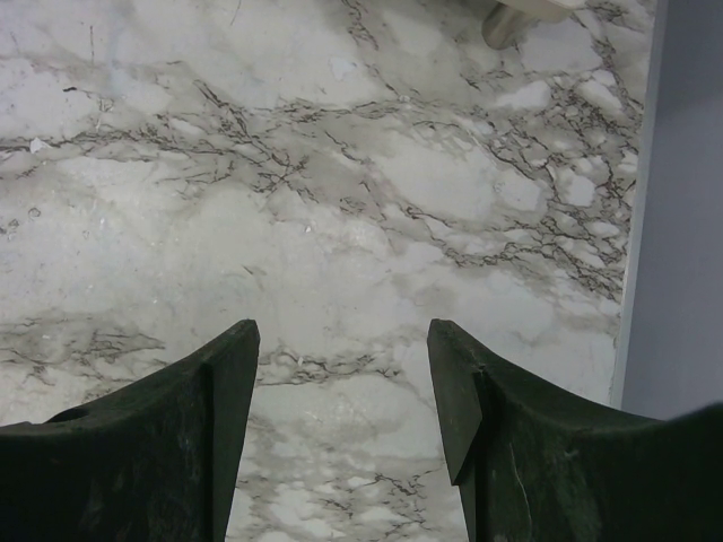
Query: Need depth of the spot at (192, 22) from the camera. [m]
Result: ~0.256 metres
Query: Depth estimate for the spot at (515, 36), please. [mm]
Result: ~277 millimetres
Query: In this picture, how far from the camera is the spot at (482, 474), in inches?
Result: ~3.5 inches
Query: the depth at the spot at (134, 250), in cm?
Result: ~25.2 centimetres
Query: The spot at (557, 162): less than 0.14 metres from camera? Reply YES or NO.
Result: NO
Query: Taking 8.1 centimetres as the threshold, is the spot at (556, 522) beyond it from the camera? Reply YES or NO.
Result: NO
